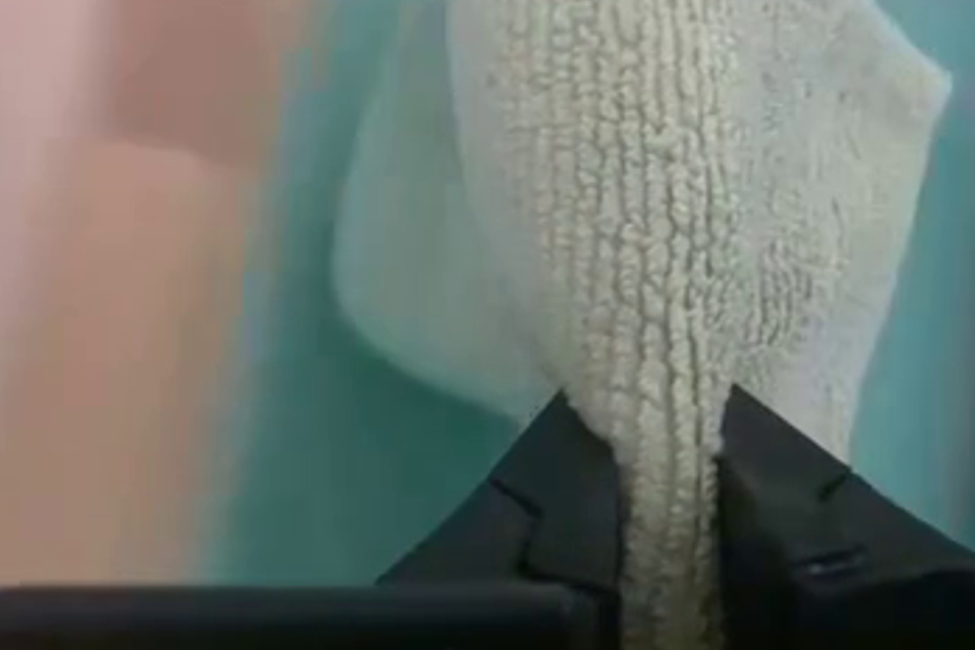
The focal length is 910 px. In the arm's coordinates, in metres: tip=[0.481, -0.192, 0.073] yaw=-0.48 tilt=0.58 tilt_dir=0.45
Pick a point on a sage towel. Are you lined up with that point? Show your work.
Sage towel: pixel (662, 155)
Spot straight below the gripper: (446, 368)
Error right in the picture ≈ -0.006 m (measured parallel to the ground, though from here the point appears right of the landing spot)
Error up in the picture ≈ 0.025 m
Picture right, in the arm's axes = (cos(yaw), sin(yaw)) = (cos(-0.48), sin(-0.48)) = (0.887, -0.462)
Picture up, in the arm's axes = (-sin(yaw), cos(yaw)) = (0.462, 0.887)
Move = error right × picture right + error up × picture up = -0.006 × (0.887, -0.462) + 0.025 × (0.462, 0.887) = (0.006, 0.025) m
New position = tip + move = (0.481, -0.192) + (0.006, 0.025) = (0.487, -0.167) m
Distance to move = √(0.006² + 0.025²) = 0.026 m
Lined up (within 0.02 m)? 0.026 ≥ 0.02, so no
